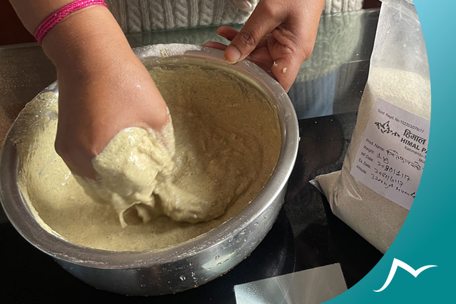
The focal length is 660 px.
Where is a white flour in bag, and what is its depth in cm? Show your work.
Pixel: (355, 192)
Edge pixels: (356, 231), (397, 70)
Span in the image = √((397 - 356)² + (231 - 70)²) = 166 px
Real span ≈ 14.9 cm
Depth = focal length · real span / span in the image = 660 · 14.9 / 166 = 59.2 cm
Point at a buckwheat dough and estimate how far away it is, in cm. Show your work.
Pixel: (199, 167)
Edge pixels: (27, 199), (278, 130)
Span in the image = √((278 - 27)² + (199 - 130)²) = 260 px
Real span ≈ 24.8 cm
Depth = focal length · real span / span in the image = 660 · 24.8 / 260 = 63.0 cm
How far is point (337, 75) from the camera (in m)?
0.753
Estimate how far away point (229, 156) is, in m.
0.658
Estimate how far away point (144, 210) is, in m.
0.598
